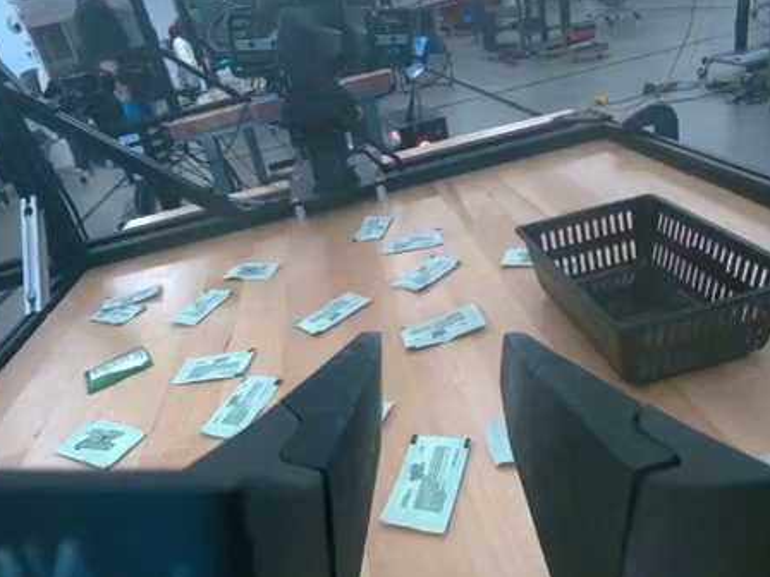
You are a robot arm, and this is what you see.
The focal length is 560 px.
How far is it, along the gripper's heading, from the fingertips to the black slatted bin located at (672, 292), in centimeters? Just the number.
27.1
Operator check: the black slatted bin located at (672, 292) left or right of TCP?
right
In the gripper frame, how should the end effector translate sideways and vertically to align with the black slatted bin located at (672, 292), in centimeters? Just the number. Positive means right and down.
[19.2, 9.4]
